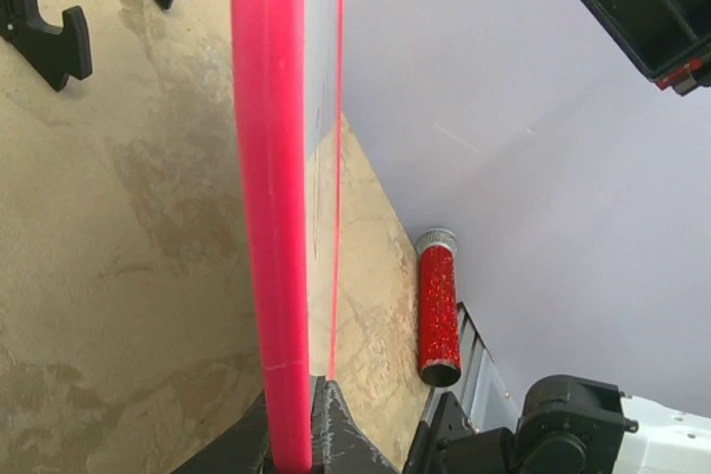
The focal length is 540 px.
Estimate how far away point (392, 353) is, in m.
0.493
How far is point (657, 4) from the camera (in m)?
0.240
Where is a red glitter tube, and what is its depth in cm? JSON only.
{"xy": [439, 308], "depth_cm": 56.8}
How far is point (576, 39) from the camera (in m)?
0.552
